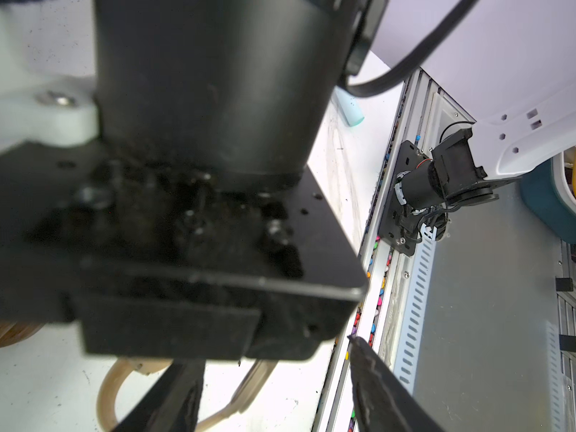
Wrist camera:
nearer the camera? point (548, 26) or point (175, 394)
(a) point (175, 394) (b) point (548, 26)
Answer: (a)
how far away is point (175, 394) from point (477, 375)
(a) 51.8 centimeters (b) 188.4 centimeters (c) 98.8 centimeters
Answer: (a)
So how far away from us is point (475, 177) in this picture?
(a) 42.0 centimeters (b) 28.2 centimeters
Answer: (b)
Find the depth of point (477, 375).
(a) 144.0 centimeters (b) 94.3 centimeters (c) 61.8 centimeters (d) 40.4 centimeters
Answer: (d)
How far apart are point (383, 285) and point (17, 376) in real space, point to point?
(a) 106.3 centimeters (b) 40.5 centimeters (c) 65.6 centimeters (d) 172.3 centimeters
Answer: (b)
